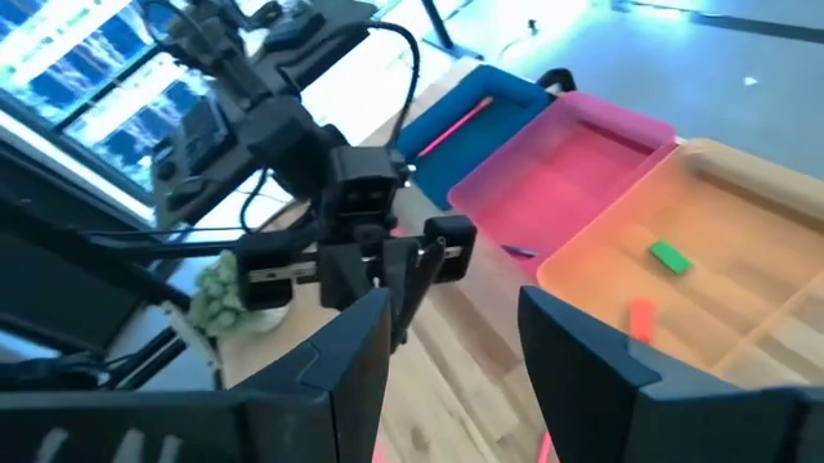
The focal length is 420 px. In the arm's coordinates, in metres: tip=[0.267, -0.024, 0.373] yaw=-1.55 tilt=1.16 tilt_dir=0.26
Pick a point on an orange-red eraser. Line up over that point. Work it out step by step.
Orange-red eraser: pixel (641, 308)
Where the gripper would land: below the picture
Error right in the picture ≈ 0.065 m
Error up in the picture ≈ 0.188 m
Picture right, in the arm's axes = (cos(yaw), sin(yaw)) = (cos(-1.55), sin(-1.55)) = (0.021, -1.000)
Picture up, in the arm's axes = (-sin(yaw), cos(yaw)) = (1.000, 0.021)
Move = error right × picture right + error up × picture up = 0.065 × (0.021, -1.000) + 0.188 × (1.000, 0.021) = (0.189, -0.061) m
New position = tip + move = (0.267, -0.024) + (0.189, -0.061) = (0.456, -0.085) m
Distance to move = √(0.189² + (-0.061)²) = 0.199 m
Lined up before the move (within 0.02 m)? 0.199 ≥ 0.02, so no
